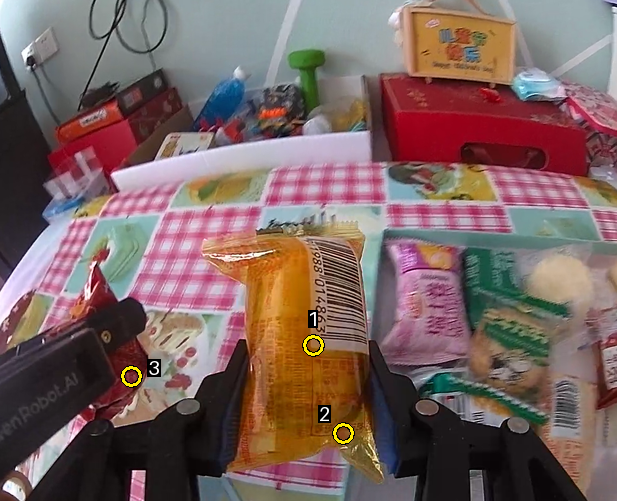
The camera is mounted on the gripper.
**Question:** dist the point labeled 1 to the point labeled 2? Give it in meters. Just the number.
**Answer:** 0.031

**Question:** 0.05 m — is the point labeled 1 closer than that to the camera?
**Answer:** No.

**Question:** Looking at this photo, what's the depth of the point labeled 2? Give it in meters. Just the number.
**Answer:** 0.088

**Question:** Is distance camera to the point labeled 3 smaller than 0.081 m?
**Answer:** No.

